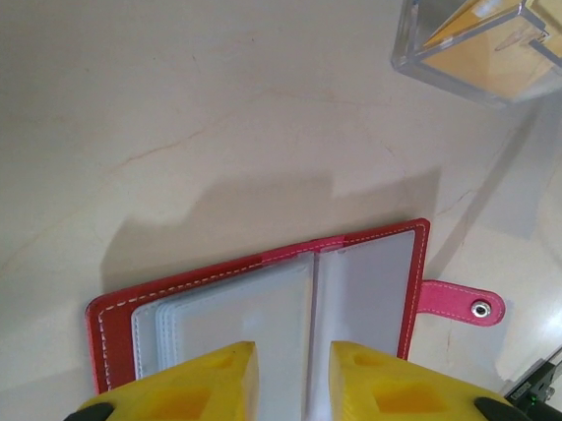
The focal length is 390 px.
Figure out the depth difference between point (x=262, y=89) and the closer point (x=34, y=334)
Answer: Point (x=262, y=89) is 2.3 cm farther back.
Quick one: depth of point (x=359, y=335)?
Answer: Its depth is about 18.3 cm.
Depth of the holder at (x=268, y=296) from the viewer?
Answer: Roughly 13.3 cm.
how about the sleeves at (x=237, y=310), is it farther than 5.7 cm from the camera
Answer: Yes.
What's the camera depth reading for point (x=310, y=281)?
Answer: It's 14.6 cm away.
